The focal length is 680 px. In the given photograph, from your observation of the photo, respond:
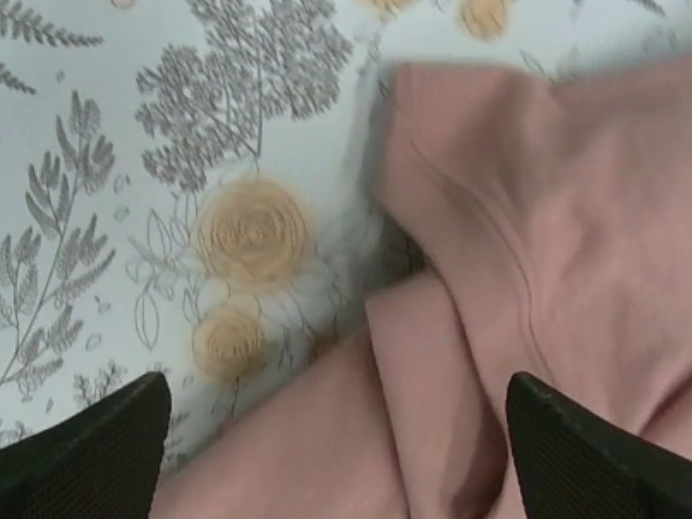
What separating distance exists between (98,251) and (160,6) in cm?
8.6

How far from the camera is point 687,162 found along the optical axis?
0.688 feet

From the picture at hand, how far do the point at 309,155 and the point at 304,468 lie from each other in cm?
11.0

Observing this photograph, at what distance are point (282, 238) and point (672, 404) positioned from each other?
150mm

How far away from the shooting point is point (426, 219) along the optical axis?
0.221 metres

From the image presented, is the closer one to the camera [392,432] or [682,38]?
[392,432]

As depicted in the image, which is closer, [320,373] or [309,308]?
[320,373]

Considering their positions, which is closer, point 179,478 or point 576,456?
point 576,456

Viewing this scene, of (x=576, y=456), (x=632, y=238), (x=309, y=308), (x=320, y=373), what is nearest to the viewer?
(x=576, y=456)

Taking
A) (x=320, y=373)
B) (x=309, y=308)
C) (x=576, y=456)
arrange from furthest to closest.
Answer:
(x=309, y=308) > (x=320, y=373) > (x=576, y=456)

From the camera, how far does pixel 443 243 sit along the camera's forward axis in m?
0.217

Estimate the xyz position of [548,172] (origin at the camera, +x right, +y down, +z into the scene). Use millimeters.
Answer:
(63, -27, 212)

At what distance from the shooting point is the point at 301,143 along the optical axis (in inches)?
9.61

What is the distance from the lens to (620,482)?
0.283 feet

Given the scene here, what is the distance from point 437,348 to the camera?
0.708ft

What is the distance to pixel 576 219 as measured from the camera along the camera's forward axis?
0.689ft

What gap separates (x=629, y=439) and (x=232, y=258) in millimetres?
169

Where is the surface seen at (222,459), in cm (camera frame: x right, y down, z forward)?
(-4.1, 6.7, 22.1)

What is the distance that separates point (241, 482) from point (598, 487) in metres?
0.152

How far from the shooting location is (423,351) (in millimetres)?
216

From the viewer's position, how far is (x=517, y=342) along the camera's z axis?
21.7cm

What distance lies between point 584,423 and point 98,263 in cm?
18.3

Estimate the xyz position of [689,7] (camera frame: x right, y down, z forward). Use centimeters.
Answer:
(13.1, -9.6, 26.1)
